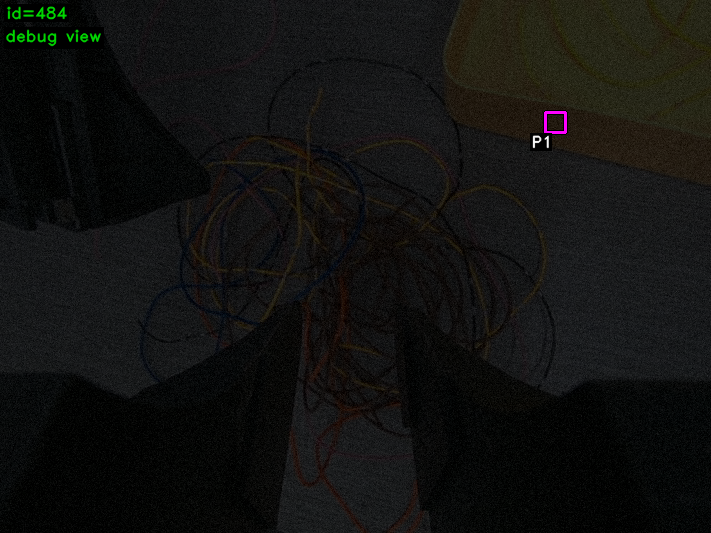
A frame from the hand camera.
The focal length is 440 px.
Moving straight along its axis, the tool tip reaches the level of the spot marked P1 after 4 inches.
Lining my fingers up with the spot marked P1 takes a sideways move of 4 inches to the right.
